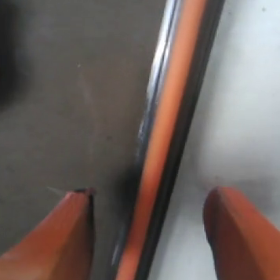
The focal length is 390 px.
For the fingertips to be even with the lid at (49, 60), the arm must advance 1.9 cm.
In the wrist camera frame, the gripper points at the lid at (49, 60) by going up.
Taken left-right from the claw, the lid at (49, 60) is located 3.3 cm to the left.
